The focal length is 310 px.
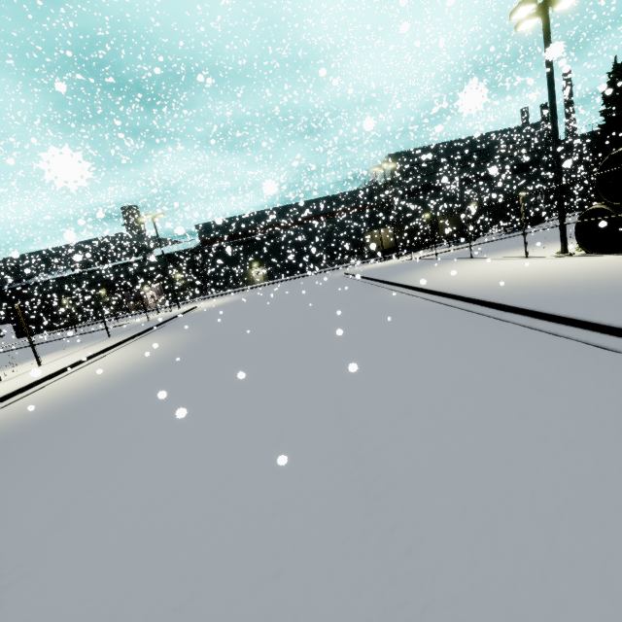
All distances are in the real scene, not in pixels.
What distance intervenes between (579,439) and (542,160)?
62941 millimetres

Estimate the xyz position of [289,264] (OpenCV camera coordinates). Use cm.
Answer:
(-355, -749, 5044)

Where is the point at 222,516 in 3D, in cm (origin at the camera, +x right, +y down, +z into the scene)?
(-95, 219, 332)

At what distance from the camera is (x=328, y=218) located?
162 feet

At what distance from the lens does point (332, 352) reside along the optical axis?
7.99m

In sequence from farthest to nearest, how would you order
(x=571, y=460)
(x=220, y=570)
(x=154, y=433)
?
(x=154, y=433), (x=571, y=460), (x=220, y=570)

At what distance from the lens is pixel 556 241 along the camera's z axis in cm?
1952

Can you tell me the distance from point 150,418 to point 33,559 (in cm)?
313

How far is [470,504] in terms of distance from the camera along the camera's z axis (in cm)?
279

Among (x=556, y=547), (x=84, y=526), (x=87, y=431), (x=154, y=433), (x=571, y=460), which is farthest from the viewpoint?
(x=87, y=431)

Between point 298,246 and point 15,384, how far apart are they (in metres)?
41.6

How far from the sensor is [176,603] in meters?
2.51

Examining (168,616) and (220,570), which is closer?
(168,616)

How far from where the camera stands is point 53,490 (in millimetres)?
4543

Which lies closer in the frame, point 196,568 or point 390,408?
point 196,568

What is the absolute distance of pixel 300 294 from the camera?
22.8 metres

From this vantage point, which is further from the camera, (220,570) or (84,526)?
(84,526)

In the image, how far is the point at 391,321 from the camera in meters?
9.78

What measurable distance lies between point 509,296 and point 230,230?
41527 millimetres

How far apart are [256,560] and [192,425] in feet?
11.0

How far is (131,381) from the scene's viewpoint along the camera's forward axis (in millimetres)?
9547

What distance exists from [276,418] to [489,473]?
124 inches

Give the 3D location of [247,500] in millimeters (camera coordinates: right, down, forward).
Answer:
(-713, 2117, 3482)
